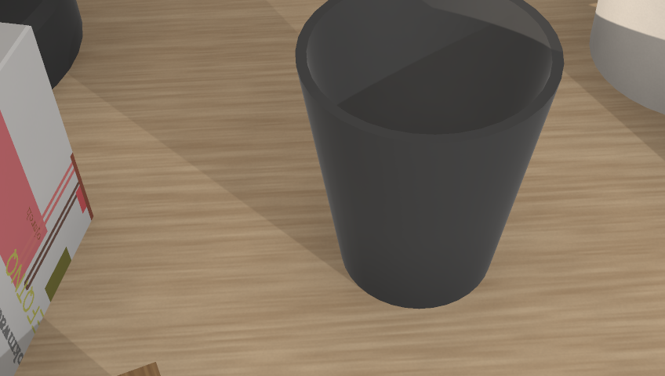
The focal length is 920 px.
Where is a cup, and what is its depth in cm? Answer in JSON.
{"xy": [432, 82], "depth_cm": 28.9}
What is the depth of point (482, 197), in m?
0.24
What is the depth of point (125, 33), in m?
0.39
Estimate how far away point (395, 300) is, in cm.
28.7
